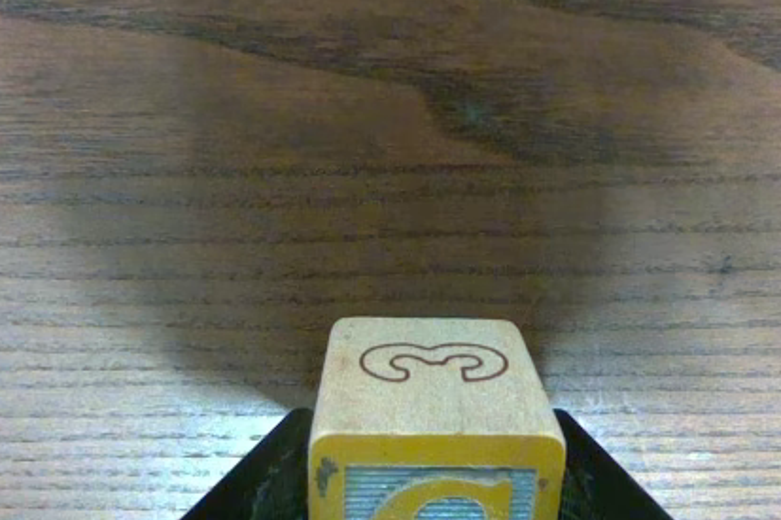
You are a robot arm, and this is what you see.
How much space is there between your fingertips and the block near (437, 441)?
approximately 27 mm
